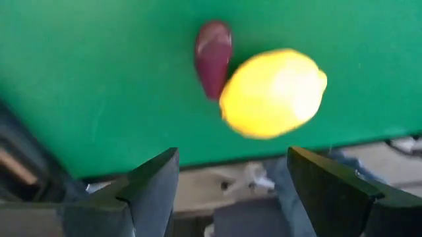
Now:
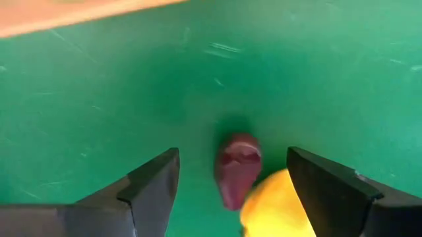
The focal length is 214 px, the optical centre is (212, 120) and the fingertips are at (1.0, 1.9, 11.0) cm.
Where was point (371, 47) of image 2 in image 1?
out of view
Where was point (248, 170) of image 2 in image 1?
[222, 52]
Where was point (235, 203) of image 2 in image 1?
[214, 89]
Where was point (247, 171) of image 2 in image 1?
[221, 53]
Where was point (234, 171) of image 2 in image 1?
[207, 55]
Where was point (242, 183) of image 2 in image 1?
[217, 66]
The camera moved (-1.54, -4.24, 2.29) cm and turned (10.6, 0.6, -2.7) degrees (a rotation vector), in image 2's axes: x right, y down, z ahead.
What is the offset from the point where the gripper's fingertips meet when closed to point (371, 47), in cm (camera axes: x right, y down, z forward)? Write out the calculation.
Same point in image 1: out of view, so can't triangulate
Depth ≈ 10.8 cm
Right of the camera = (x − centre x) × depth / focal length = (371 − 212) × 10.8 / 214 = 8.0 cm
Down from the camera = (y − centre y) × depth / focal length = (47 − 120) × 10.8 / 214 = -3.7 cm
Offset = (right, down, depth) − fingertips = (8.0, -3.7, 10.8) − (1.0, 1.9, 11.0) = (7.0, -5.6, -0.2) cm
Between the fingers? no
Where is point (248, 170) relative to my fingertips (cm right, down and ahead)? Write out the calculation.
Same point in image 1: (222, 52)
Lens distortion: small
Without the rotation = (222, 52) rotated by (-10.6, -0.6, 2.7) degrees = (222, 94)
Shift in y = 94 − 170 = -76 px
Pixels from centre = 94 − 120 = -26 px
Depth = (focal length × move down − pixels from centre × move ahead) / shift = (214 × (-4.24) − (-26) × 2.29) / (-76) = (-907.36 − (-59.54)) / (-76) = -847.82 / (-76) = 11.2 cm
Right of the camera = (x − centre x) × depth / focal length = (248 − 212) × 11.2 / 214 = 1.9 cm
Down from the camera = (y − centre y) × depth / focal length = (170 − 120) × 11.2 / 214 = 2.6 cm
Offset = (right, down, depth) − fingertips = (1.9, 2.6, 11.2) − (1.0, 1.9, 11.0) = (0.9, 0.7, 0.2) cm
Between the fingers? yes
